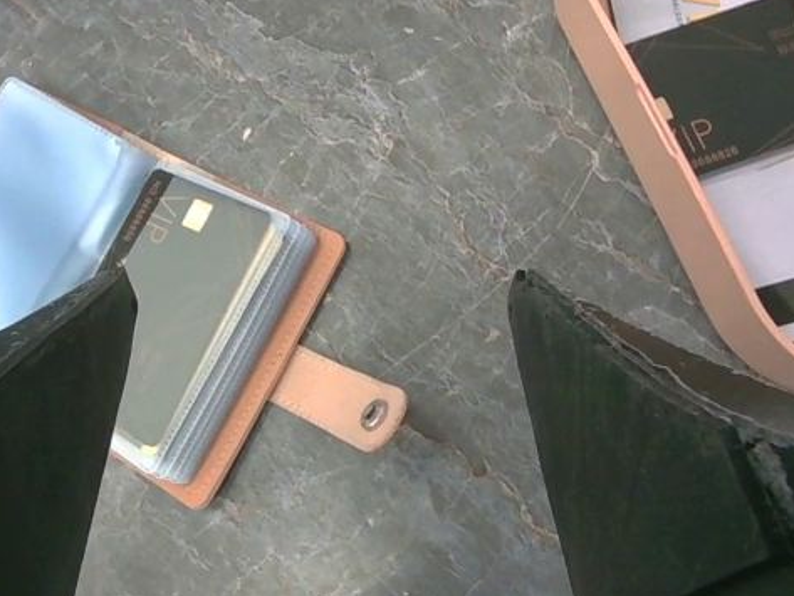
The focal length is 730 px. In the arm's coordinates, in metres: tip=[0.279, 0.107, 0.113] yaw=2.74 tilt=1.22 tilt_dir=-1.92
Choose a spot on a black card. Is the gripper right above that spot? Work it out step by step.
Black card: at (767, 76)
Where the gripper would land: (368, 351)
Error right in the picture ~ 0.138 m
Error up in the picture ~ 0.087 m
Picture right, in the arm's axes = (cos(yaw), sin(yaw)) = (cos(2.74), sin(2.74)) = (-0.920, 0.391)
Picture up, in the arm's axes = (-sin(yaw), cos(yaw)) = (-0.391, -0.920)
Move = error right * picture right + error up * picture up = 0.138 * (-0.920, 0.391) + 0.087 * (-0.391, -0.920) = (-0.161, -0.026) m
Goal = tip + move = (0.279, 0.107) + (-0.161, -0.026) = (0.118, 0.081) m
Length of the move = sqrt((-0.161)**2 + (-0.026)**2) = 0.163 m
Lined up (within 0.02 m)? 0.163 >= 0.02, so no
